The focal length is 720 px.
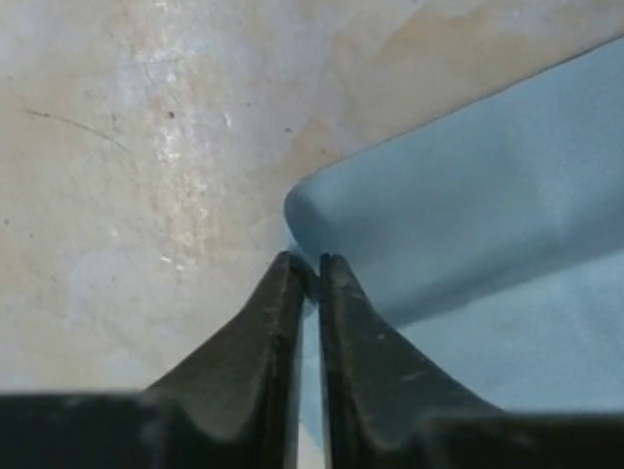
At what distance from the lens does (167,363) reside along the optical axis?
0.17m

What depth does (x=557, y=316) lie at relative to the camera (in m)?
0.15

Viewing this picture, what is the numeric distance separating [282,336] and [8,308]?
106 mm

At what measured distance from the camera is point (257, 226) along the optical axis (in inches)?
6.18

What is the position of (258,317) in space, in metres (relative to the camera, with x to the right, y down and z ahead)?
(-0.008, 0.012, 0.109)

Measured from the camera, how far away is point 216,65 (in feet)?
0.48

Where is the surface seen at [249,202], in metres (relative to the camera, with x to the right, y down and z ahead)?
(-0.014, -0.007, 0.155)

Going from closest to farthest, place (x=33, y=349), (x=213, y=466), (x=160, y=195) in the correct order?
(x=213, y=466), (x=160, y=195), (x=33, y=349)

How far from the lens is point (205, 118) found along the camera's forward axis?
151 millimetres

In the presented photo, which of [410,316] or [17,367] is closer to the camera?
[410,316]

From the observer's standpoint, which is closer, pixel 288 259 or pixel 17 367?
pixel 288 259

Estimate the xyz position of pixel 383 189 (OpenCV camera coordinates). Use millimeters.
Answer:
(15, -9, 148)

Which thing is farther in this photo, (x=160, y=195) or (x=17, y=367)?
(x=17, y=367)

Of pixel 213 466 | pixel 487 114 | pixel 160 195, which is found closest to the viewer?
pixel 213 466

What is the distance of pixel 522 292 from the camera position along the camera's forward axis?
0.490 ft

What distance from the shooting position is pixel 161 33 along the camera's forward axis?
0.15m

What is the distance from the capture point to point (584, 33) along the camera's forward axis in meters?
0.13

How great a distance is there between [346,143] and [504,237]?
0.04 meters

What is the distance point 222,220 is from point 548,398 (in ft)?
0.26

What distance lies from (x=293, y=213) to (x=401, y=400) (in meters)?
0.08

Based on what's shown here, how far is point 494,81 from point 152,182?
0.08 metres

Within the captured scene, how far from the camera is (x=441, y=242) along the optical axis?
0.490ft

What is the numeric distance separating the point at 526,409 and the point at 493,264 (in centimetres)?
3.4
